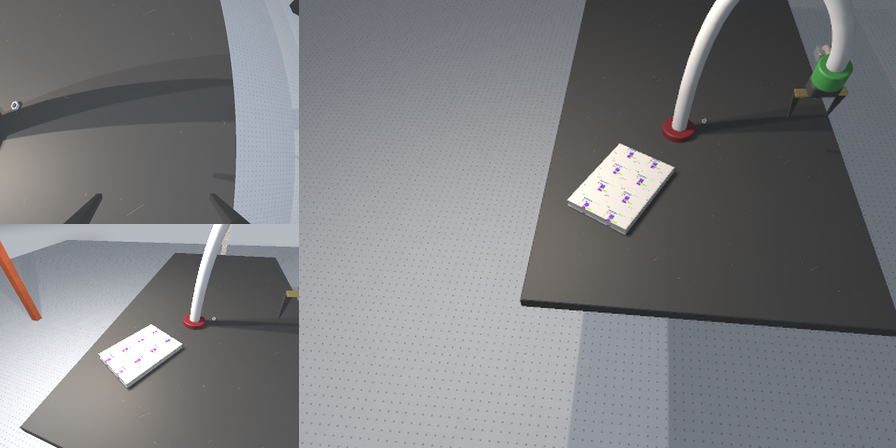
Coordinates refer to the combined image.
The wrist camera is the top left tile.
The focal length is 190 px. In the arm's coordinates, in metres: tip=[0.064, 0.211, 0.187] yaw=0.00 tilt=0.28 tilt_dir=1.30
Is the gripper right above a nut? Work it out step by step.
Nut: pixel (14, 104)
Where the gripper would land: (148, 182)
Gap right in the image ≈ -0.226 m
Gap up in the image ≈ 0.116 m
Image right, in the arm's axes = (cos(yaw), sin(yaw)) = (cos(0.00), sin(0.00)) = (1.000, 0.000)
Image up, in the arm's axes = (-sin(yaw), cos(yaw)) = (0.000, 1.000)
Move = gap right × image right + gap up × image up = -0.226 × (1.000, 0.000) + 0.116 × (0.000, 1.000) = (-0.226, 0.116) m
Target = tip + move = (0.064, 0.211) + (-0.226, 0.116) = (-0.162, 0.327) m
Length of the move = √((-0.226)² + 0.116²) = 0.254 m
Lined up (within 0.02 m)? 0.254 ≥ 0.02, so no
